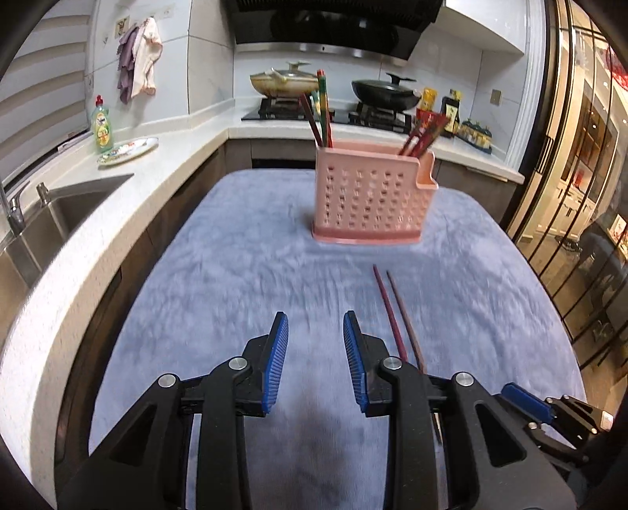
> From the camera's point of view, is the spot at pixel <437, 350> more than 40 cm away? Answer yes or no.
no
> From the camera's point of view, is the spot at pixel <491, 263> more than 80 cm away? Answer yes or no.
no
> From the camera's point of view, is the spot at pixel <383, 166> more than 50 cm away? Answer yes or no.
no
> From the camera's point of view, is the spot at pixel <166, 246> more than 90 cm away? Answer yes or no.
no
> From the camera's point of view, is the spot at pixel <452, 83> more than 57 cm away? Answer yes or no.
yes
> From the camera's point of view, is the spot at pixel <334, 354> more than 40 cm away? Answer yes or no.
no
